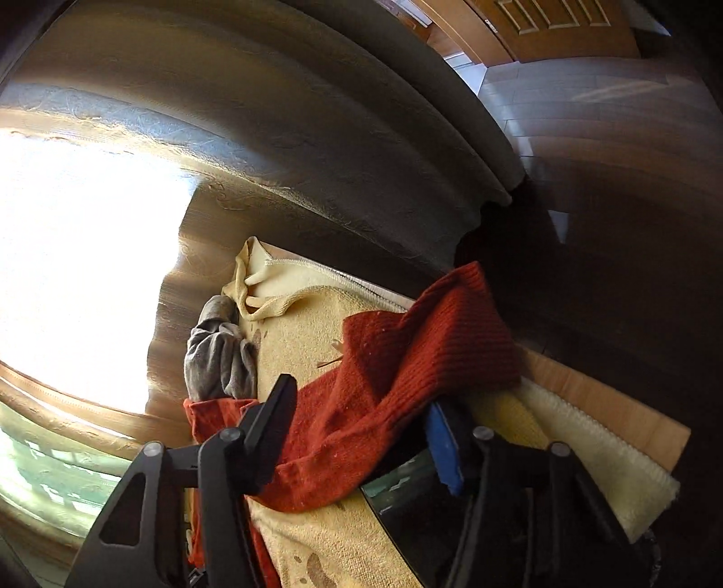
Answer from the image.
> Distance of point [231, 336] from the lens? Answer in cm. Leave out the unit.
35.8
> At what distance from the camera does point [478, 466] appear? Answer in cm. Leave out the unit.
6.5
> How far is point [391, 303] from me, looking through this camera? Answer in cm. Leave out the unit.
17.8
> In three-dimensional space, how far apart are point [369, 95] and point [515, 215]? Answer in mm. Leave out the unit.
672
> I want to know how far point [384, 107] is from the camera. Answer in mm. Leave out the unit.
520
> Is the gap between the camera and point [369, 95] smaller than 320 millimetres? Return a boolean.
False
